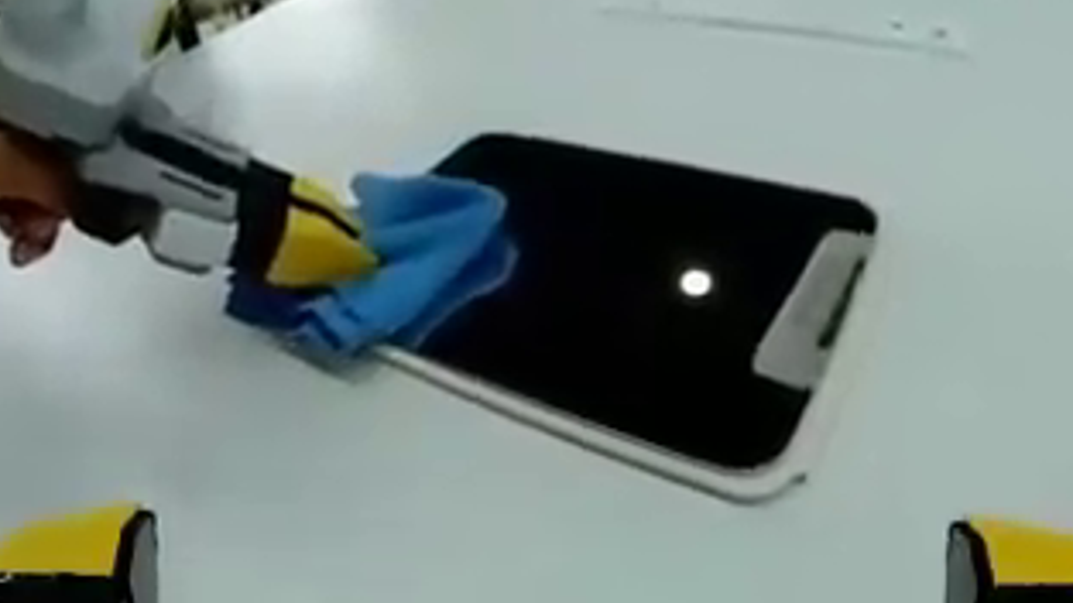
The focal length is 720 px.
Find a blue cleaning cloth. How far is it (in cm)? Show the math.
Position in the image: (443, 244)
Edges: (295, 345), (480, 186)
Size in pixels = sqrt((480 - 295)**2 + (345 - 186)**2) = 244 px
Physical size ~ 10.4 cm
Distance from the camera = focal length * physical size / size in pixels = 720 * 10.4 / 244 = 30.7 cm
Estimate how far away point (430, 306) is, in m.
0.290
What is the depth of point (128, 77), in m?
0.231
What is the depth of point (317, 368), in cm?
28.1
